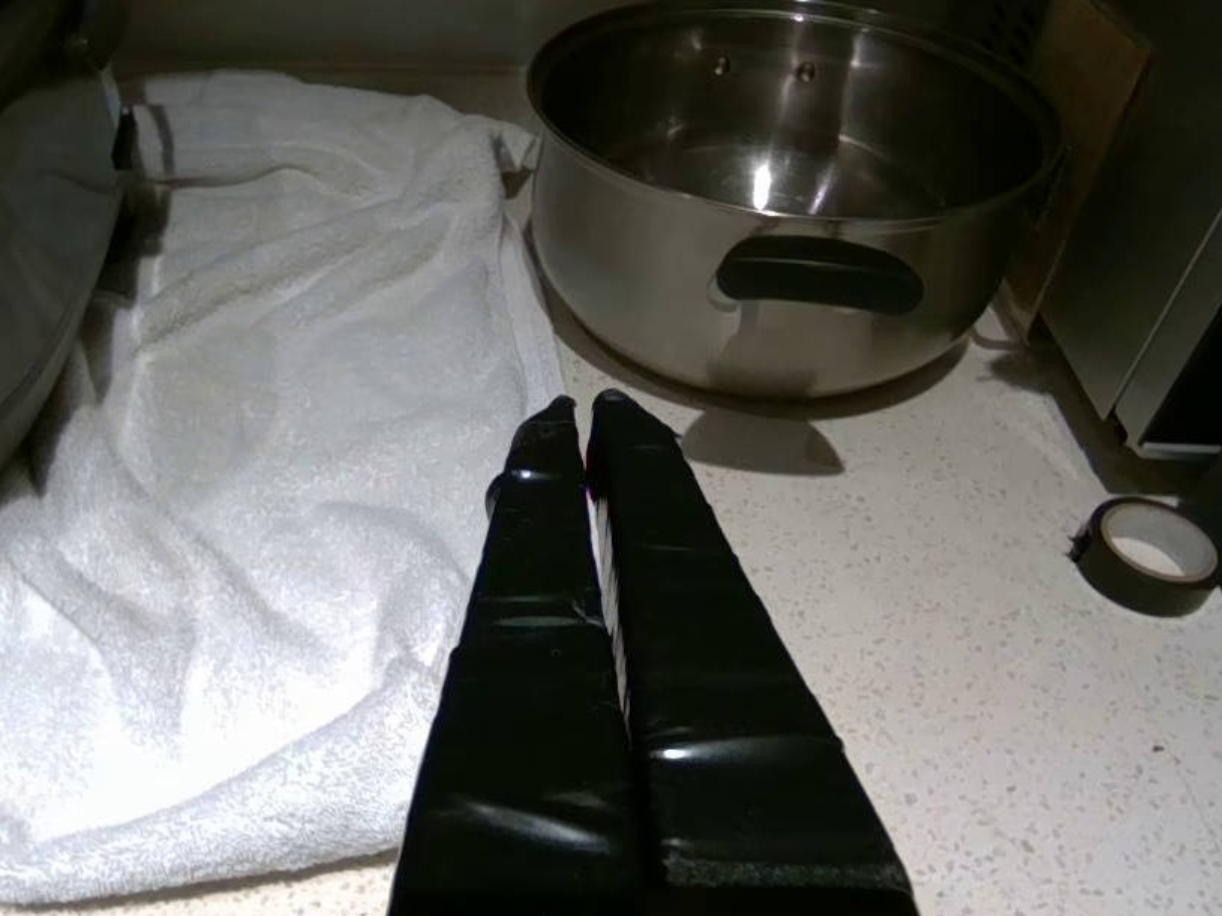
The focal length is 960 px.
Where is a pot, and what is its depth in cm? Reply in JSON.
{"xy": [796, 170], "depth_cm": 56.3}
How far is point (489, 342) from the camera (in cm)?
49.0
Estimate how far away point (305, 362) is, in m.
0.478
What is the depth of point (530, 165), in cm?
60.8
